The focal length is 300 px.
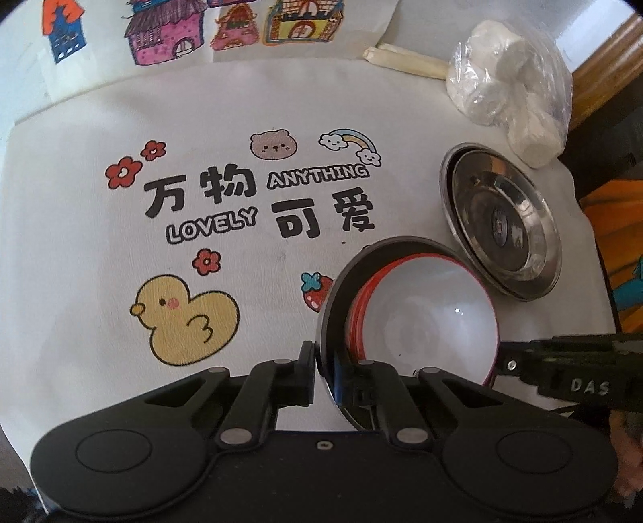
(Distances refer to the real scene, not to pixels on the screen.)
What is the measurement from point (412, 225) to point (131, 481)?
0.249 metres

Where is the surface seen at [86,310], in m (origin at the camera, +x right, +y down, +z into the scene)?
(-0.161, 0.023, 0.155)

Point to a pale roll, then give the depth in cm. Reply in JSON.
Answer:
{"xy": [406, 62], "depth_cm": 29.8}

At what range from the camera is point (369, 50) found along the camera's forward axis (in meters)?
0.283

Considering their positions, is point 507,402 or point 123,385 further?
point 123,385

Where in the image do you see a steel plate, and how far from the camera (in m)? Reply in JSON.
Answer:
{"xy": [402, 243], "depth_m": 0.164}

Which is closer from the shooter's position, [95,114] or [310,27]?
[95,114]

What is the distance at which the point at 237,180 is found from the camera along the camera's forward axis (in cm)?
21.2

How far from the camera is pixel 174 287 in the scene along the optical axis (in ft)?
0.588

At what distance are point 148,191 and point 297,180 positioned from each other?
0.383ft

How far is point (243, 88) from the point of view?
0.239 metres

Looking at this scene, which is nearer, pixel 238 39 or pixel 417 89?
pixel 238 39

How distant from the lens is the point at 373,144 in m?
0.261

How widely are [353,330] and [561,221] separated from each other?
1.294 feet

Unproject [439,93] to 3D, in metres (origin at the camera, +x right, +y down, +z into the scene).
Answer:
(0.153, -0.243, 0.323)

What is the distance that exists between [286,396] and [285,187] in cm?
16.7

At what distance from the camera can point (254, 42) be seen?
0.780ft

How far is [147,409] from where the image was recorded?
0.063 m

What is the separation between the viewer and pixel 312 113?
9.90 inches
